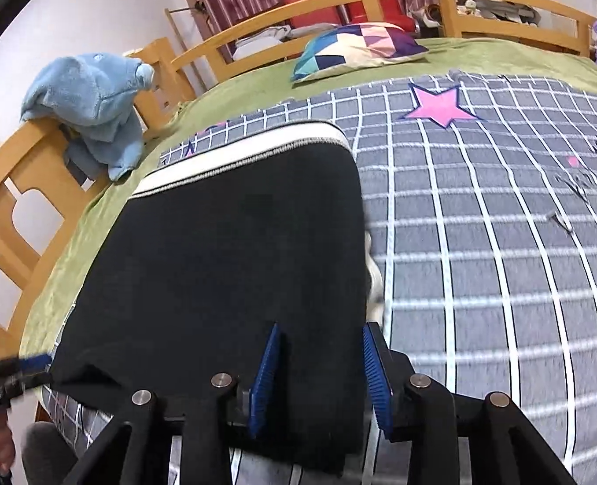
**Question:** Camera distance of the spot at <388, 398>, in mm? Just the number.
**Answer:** 68

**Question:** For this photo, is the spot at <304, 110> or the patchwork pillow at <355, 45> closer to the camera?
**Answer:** spot at <304, 110>

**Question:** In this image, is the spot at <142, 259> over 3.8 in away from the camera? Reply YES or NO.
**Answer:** YES

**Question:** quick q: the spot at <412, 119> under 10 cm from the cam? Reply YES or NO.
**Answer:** NO

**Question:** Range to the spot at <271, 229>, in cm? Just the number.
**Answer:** 18

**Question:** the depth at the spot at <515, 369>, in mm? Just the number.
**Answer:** 107

